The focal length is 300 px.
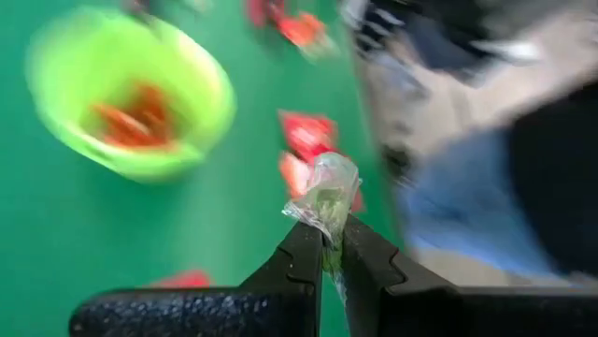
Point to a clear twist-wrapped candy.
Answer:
(326, 191)

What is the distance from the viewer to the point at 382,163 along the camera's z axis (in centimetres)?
51.5

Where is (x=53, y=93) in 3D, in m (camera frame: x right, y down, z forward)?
(-0.213, -0.067, 0.257)

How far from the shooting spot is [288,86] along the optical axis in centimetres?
49.6

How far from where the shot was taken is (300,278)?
6.1cm

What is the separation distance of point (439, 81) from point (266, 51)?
2.095 meters

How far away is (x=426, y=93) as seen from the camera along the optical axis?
2.110 meters

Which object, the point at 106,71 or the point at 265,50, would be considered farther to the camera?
the point at 265,50

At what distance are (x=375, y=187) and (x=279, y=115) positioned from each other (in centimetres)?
19.7

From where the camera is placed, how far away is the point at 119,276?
1.014ft

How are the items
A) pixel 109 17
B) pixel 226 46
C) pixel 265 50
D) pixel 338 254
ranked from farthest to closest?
1. pixel 265 50
2. pixel 226 46
3. pixel 109 17
4. pixel 338 254

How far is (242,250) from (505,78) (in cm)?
322.3

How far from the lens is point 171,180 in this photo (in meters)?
0.364

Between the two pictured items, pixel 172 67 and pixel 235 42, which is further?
pixel 235 42

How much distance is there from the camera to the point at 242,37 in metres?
0.488

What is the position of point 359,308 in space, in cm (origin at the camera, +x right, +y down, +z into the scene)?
(1.4, 3.3, 7.2)

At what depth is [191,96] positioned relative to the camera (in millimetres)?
354

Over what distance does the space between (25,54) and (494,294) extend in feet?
1.555
